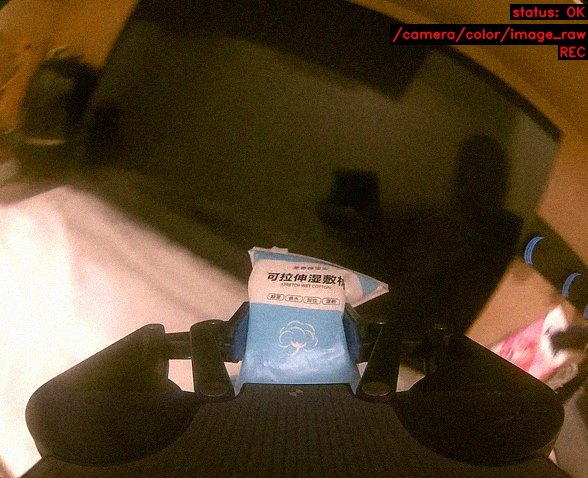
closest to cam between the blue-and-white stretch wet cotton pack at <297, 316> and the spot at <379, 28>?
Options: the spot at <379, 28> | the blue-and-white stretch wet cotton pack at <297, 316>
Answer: the blue-and-white stretch wet cotton pack at <297, 316>
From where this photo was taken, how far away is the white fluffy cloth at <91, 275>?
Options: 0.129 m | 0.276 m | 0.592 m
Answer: 0.276 m
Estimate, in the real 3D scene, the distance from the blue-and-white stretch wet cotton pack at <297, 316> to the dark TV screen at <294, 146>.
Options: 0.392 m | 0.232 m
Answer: 0.232 m
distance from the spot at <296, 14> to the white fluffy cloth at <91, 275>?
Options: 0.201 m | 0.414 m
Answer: 0.414 m
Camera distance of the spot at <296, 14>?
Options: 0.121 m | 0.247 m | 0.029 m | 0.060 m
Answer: 0.247 m
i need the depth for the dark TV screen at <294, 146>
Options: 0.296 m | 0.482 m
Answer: 0.296 m
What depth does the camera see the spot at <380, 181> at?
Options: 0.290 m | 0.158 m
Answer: 0.290 m
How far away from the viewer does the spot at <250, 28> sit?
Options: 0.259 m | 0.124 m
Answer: 0.259 m
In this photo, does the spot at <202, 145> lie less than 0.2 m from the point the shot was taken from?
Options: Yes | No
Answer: No
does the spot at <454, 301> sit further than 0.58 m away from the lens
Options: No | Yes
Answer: No
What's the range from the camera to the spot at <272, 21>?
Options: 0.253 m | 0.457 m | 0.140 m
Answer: 0.253 m
